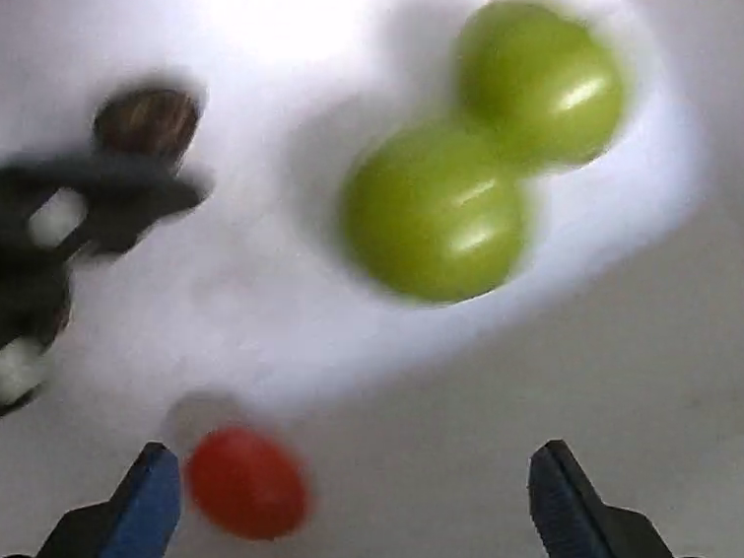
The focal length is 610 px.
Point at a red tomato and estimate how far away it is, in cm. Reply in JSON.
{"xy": [245, 480], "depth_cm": 18.8}
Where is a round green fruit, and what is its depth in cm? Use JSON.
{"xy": [432, 209], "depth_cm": 17.0}
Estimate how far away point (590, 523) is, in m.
0.085
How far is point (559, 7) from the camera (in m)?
0.172
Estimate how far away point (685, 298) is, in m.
0.215
